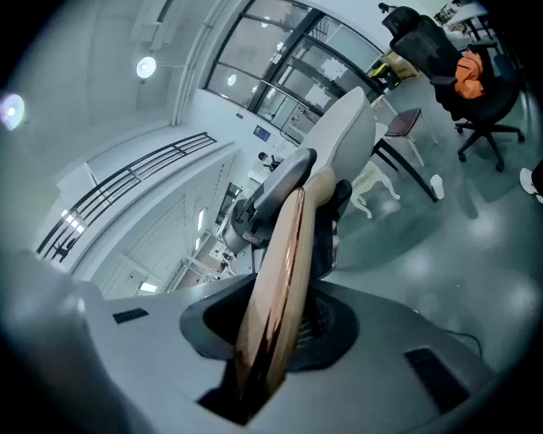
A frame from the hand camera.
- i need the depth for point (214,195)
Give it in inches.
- 185.0 inches
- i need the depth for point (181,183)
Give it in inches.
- 78.8 inches
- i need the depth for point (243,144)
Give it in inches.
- 131.2 inches
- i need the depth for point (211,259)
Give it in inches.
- 232.0 inches
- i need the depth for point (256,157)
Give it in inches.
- 138.0 inches
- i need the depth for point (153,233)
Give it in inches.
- 87.5 inches
